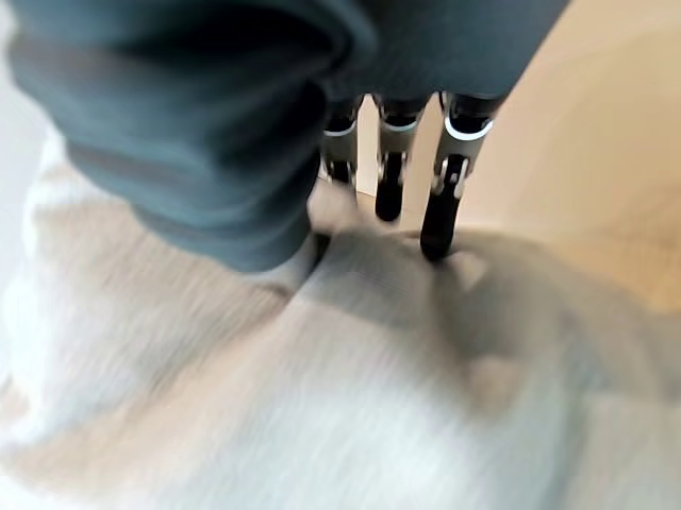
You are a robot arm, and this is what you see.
How far back from the lens is the point at (256,241), in centimeters? Answer: 7.1 cm
How far into the scene is the point at (659,198), counting from the camera, in centimeters? Answer: 24.0 cm
Which of the point at (378,49) or the point at (455,404) is the shorter distance from the camera? Answer: the point at (378,49)
Tell me how far into the scene the point at (503,302) sits, measured from the camera. I need it in centimeters. Answer: 11.4 cm
How far from the camera would you say the point at (422,456) is, in centimeters? Answer: 9.2 cm
Say the depth of the point at (226,470). I need it in centimeters. Answer: 9.2 cm
Based on this photo, what's the distance between the point at (422,456) and the point at (455,404), in centimeters? Answer: 1.7 cm
